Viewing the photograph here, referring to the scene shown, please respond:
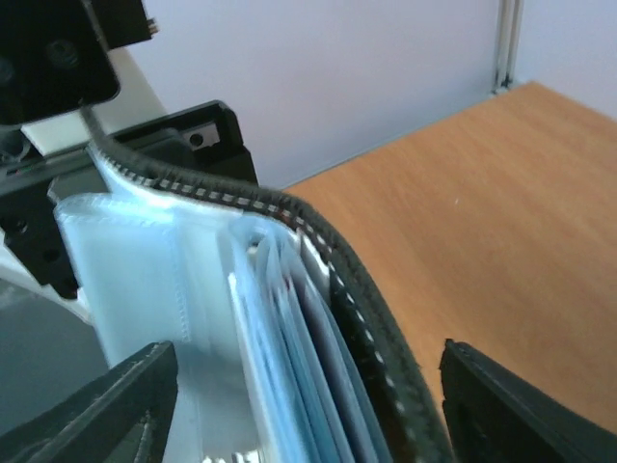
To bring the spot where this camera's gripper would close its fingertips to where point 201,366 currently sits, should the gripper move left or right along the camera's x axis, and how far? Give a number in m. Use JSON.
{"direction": "left", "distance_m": 0.027}

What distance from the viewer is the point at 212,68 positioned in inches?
23.96

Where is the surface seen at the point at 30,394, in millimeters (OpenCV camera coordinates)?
(-406, 244, 553)

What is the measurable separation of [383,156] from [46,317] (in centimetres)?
66.4

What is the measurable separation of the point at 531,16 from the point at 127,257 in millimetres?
856

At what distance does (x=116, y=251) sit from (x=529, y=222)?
575 millimetres

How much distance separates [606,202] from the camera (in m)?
0.523

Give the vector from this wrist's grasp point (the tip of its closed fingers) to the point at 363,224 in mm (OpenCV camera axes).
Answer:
(93, -41, 518)

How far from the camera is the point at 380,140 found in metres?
0.811

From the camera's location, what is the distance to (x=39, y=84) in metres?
0.109

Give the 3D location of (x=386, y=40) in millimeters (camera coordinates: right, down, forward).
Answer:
(144, -336, 675)

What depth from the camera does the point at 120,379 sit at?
0.071 meters

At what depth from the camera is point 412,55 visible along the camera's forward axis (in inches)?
27.98

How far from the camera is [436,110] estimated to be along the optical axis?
2.662 ft

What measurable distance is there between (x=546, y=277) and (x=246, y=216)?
0.508 m

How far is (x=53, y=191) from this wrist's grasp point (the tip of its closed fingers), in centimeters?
10.2

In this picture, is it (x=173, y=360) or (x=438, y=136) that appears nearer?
(x=173, y=360)

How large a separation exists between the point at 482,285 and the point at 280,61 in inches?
18.55

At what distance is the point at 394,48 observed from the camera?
690 mm

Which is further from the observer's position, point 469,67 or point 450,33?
point 469,67

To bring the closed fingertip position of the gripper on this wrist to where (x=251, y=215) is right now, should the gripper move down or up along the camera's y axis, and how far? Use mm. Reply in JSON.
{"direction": "up", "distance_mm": 37}

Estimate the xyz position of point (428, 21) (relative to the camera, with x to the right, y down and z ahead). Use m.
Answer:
(0.221, -0.373, 0.678)

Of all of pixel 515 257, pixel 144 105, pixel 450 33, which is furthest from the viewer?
pixel 450 33

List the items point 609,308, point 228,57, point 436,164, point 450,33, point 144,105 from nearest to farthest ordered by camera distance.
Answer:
point 144,105, point 609,308, point 228,57, point 436,164, point 450,33

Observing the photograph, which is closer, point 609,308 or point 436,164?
point 609,308

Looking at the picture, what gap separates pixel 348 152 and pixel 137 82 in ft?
2.262

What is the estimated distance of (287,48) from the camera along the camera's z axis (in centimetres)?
62.7
